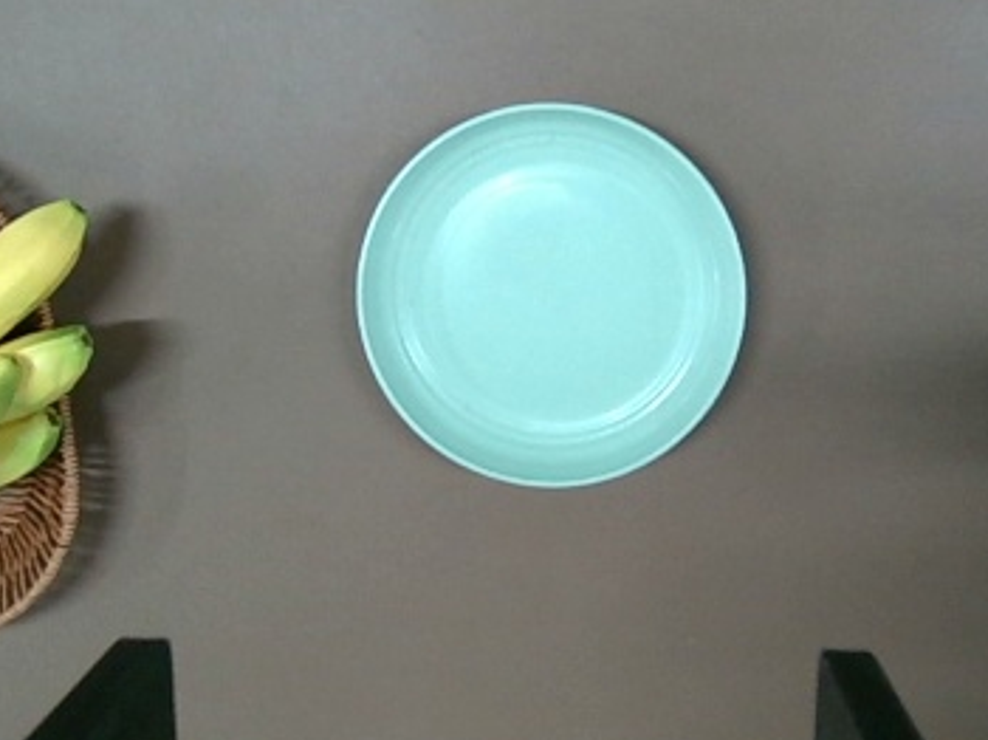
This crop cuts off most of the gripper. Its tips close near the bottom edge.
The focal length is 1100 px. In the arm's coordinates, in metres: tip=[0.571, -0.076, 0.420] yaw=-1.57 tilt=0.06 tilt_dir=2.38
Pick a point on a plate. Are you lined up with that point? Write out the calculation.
Plate: at (551, 264)
Where the gripper would land: (578, 311)
Error right in the picture: about -0.013 m
Error up in the picture: about 0.026 m
Picture right, in the arm's axes = (cos(yaw), sin(yaw)) = (cos(-1.57), sin(-1.57)) = (0.001, -1.000)
Picture up, in the arm's axes = (-sin(yaw), cos(yaw)) = (1.000, 0.001)
Move = error right * picture right + error up * picture up = -0.013 * (0.001, -1.000) + 0.026 * (1.000, 0.001) = (0.026, 0.013) m
Target = tip + move = (0.571, -0.076) + (0.026, 0.013) = (0.597, -0.063) m
Length of the move = sqrt(0.026^2 + 0.013^2) = 0.029 m
Lined up (within 0.02 m)? 0.029 >= 0.02, so no
